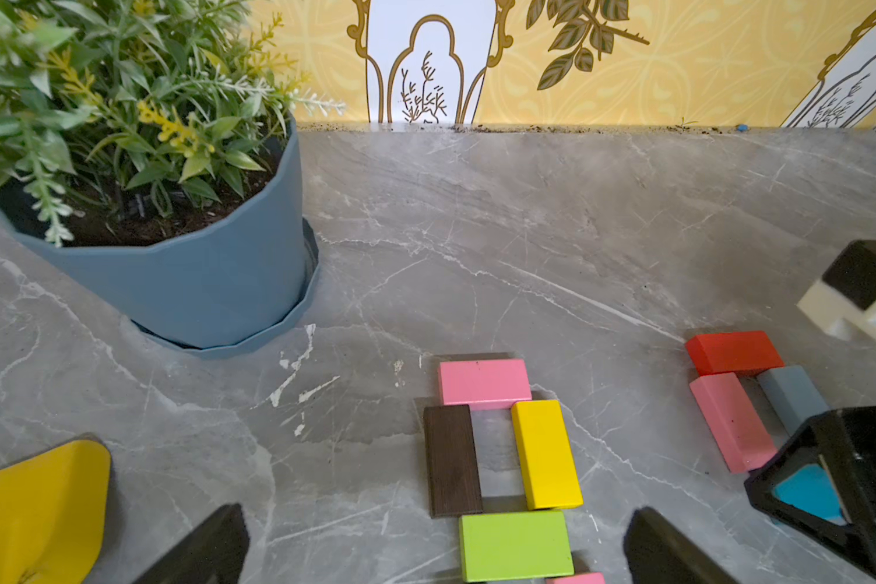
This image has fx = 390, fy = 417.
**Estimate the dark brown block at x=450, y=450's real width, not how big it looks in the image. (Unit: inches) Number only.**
1.1

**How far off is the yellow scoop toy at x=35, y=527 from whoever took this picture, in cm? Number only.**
19.1

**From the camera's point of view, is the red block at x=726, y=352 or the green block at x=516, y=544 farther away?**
red block

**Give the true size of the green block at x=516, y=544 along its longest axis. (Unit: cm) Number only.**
6.0

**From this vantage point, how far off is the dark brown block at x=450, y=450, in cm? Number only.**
23.8

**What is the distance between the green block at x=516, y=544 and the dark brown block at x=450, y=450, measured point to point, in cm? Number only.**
5.8

